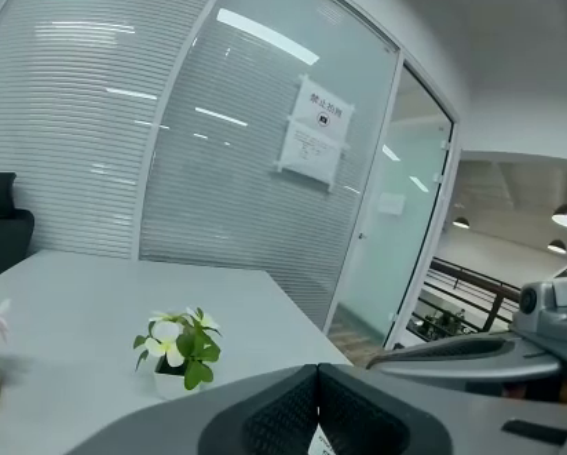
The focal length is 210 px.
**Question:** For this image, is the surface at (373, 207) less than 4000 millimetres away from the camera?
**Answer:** Yes.

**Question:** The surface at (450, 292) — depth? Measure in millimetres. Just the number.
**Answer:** 1620

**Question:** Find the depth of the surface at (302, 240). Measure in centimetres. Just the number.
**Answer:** 110.8

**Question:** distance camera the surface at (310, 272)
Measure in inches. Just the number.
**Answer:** 45.7

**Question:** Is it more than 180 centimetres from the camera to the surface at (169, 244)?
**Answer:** No.

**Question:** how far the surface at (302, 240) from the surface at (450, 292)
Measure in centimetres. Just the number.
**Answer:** 175.8

